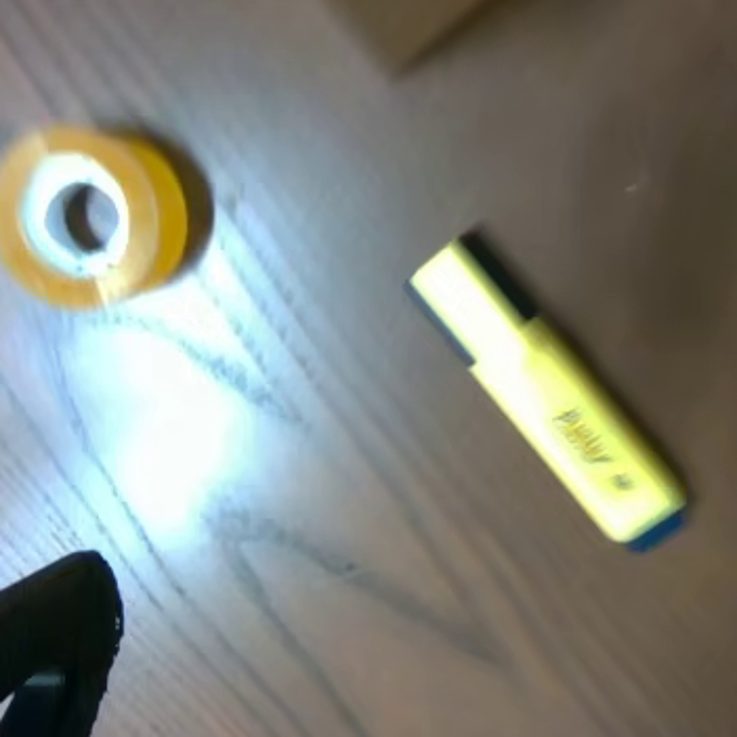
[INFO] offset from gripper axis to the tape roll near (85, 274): 0.112 meters to the left, 0.007 meters up
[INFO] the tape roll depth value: 0.209 meters
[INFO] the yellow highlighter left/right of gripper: Right
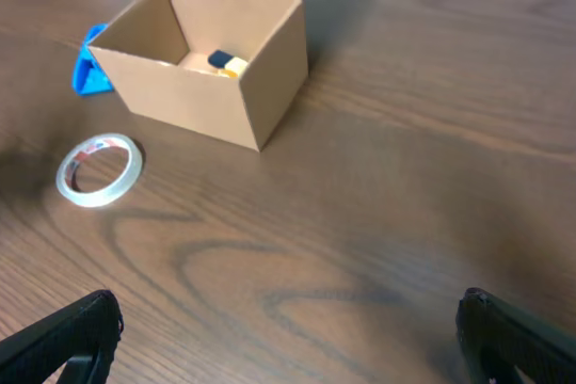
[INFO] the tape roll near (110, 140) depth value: 0.404 meters
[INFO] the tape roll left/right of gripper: Left
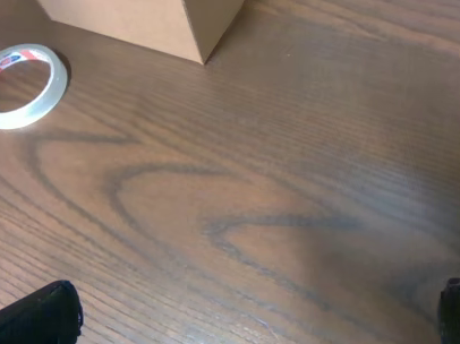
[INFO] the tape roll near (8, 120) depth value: 0.331 meters
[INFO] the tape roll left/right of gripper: Left
